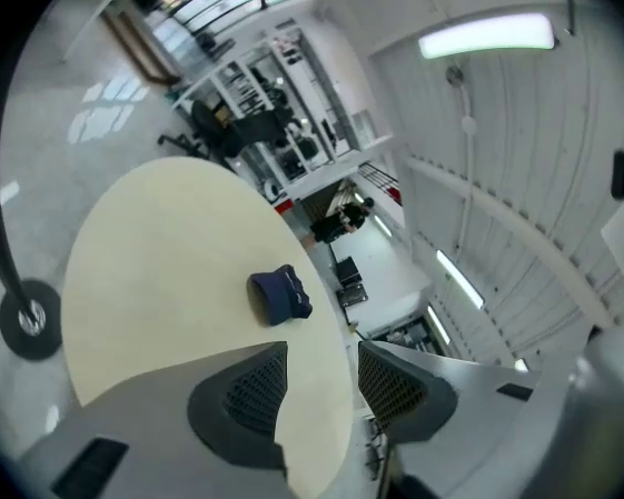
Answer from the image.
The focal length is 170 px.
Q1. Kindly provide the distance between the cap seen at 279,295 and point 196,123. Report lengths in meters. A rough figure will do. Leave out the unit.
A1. 1.6

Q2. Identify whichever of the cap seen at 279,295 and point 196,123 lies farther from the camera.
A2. point 196,123

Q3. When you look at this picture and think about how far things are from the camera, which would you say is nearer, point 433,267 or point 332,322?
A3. point 332,322

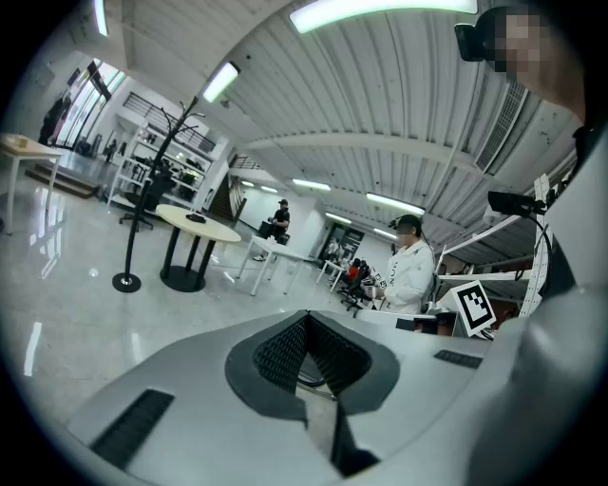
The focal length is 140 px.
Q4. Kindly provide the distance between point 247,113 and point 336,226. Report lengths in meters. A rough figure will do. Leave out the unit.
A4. 5.0

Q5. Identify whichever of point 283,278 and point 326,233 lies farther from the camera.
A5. point 326,233

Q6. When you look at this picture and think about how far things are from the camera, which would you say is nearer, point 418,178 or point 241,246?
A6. point 418,178

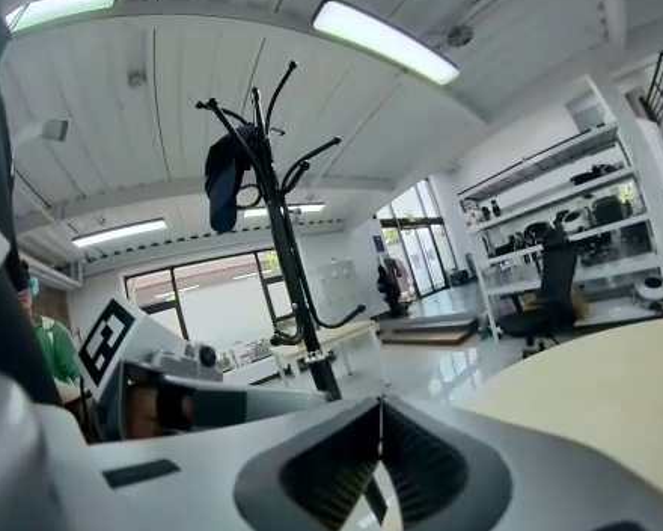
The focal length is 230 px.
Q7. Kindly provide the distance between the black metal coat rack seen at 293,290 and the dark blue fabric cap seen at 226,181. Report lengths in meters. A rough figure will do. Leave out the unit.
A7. 0.3

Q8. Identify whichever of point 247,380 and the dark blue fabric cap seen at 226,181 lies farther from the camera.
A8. point 247,380

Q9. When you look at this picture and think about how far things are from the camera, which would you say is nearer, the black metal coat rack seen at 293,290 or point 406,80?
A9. black metal coat rack seen at 293,290

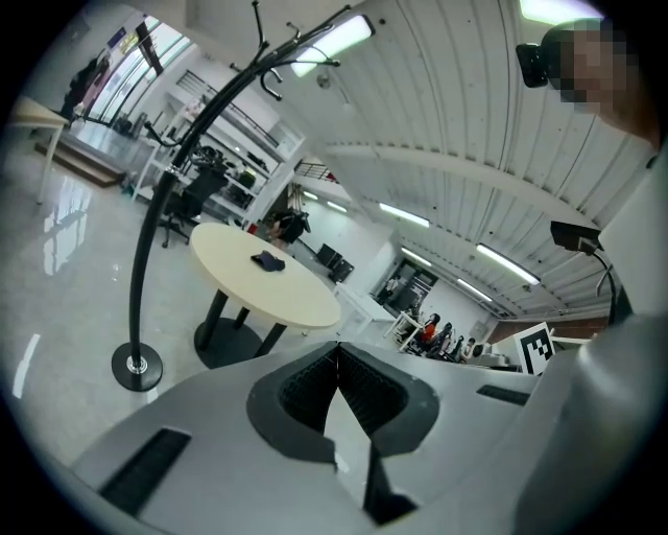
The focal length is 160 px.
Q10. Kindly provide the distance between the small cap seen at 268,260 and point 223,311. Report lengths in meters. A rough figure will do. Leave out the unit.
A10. 0.9

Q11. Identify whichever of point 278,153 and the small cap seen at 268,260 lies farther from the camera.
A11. point 278,153

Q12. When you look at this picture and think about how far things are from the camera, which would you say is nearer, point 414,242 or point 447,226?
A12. point 447,226

